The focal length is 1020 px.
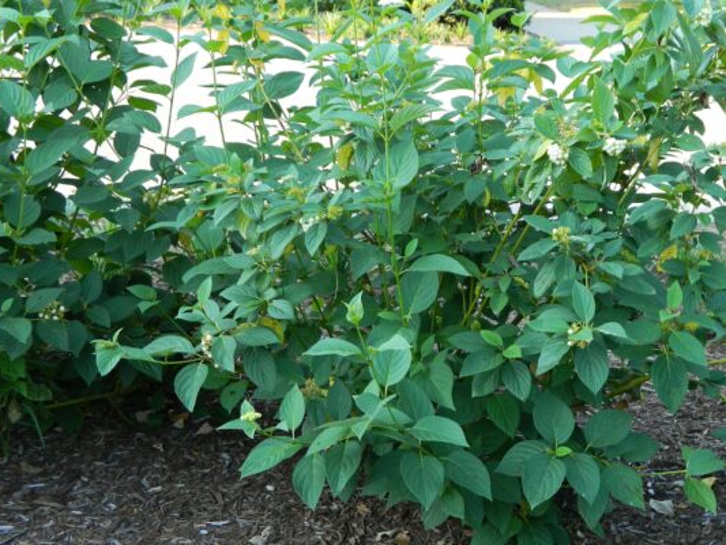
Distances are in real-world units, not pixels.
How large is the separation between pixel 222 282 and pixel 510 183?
0.80m

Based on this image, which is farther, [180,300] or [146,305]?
[180,300]

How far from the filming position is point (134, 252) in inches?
113

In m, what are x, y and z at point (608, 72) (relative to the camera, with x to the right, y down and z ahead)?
(0.58, -0.47, 2.40)

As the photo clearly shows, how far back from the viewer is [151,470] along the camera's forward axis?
9.94 ft

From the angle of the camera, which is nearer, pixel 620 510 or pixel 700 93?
pixel 700 93

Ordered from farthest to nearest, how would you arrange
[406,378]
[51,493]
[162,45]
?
[162,45], [51,493], [406,378]

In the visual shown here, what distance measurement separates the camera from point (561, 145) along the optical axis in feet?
7.09

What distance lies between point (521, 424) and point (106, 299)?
1231 mm

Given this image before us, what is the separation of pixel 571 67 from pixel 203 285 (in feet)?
3.51

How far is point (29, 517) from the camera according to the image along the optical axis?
2.80 meters

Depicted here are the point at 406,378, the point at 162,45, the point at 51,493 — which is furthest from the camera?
the point at 162,45

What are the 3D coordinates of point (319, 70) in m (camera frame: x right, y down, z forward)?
(-0.11, -0.53, 2.69)

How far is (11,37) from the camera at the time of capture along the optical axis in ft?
10.3

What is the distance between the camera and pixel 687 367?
2461 millimetres

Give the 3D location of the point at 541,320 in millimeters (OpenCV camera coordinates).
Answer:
(371, 100, 2125)

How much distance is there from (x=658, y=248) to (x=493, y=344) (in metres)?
0.46

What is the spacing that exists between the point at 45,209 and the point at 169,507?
90cm

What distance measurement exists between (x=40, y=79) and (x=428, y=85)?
42.8 inches

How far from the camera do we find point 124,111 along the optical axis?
9.51 ft

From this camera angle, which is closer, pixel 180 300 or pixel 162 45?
pixel 180 300

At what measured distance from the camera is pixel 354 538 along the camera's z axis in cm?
276

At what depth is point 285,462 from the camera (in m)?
3.10
